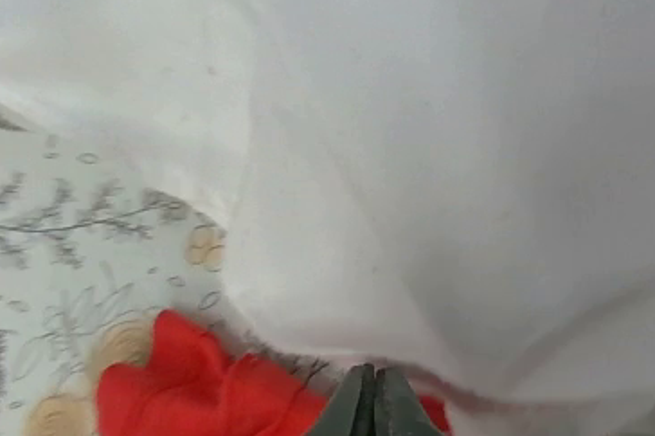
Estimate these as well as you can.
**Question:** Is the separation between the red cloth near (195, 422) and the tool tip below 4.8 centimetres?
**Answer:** No

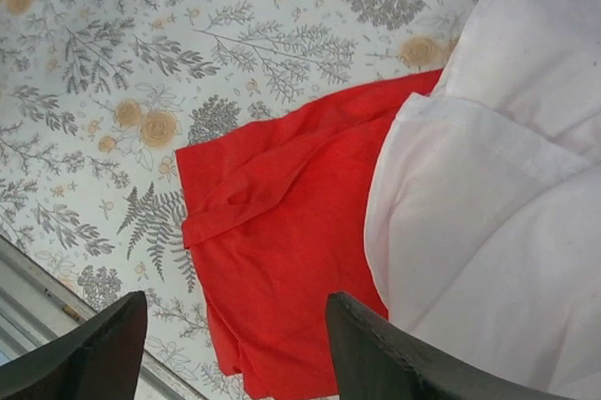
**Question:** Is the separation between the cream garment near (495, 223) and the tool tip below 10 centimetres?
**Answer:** No

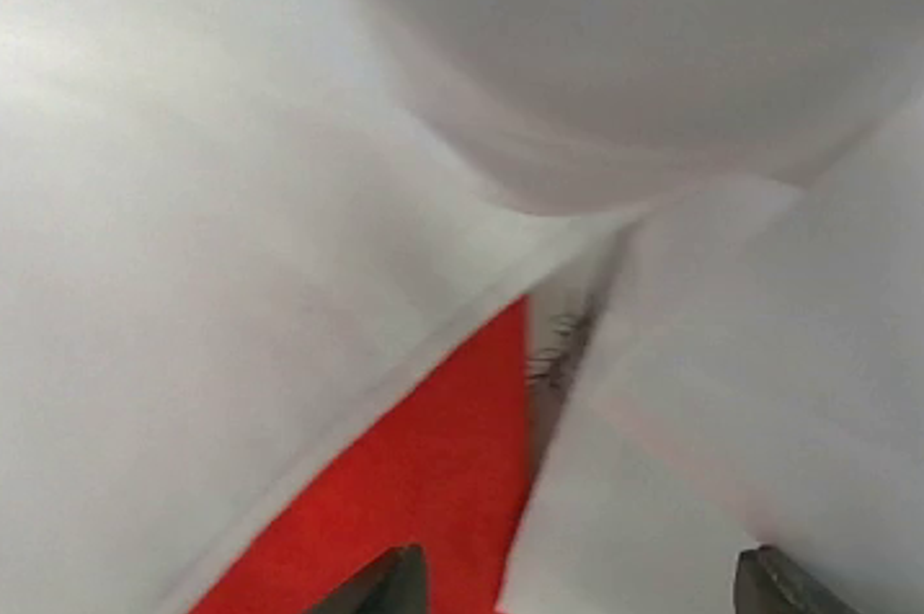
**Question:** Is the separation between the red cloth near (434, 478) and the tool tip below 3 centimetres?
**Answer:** No

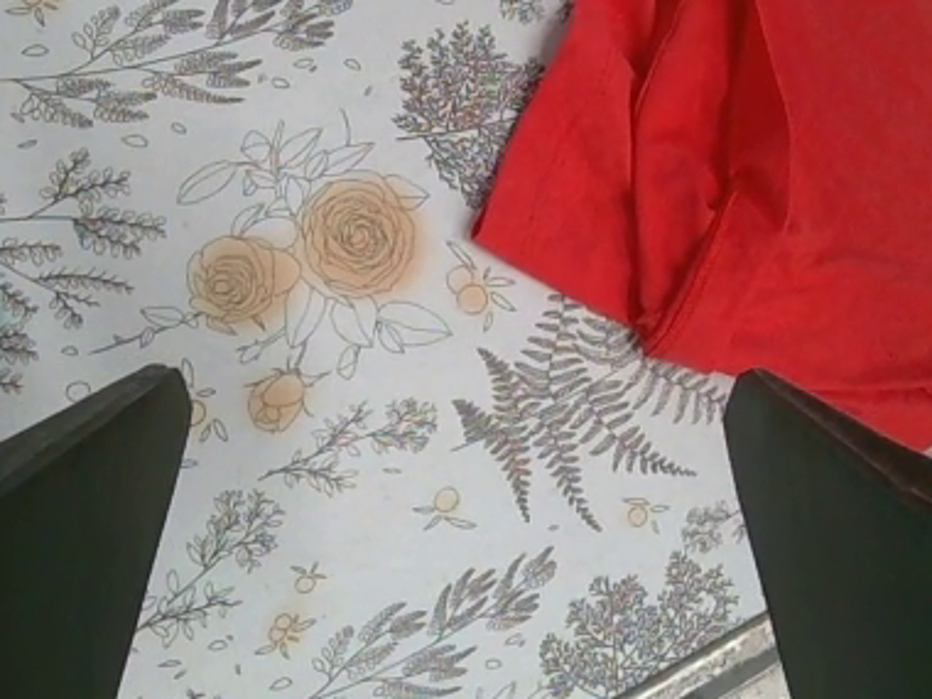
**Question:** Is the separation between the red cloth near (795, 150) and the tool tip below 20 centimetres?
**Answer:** No

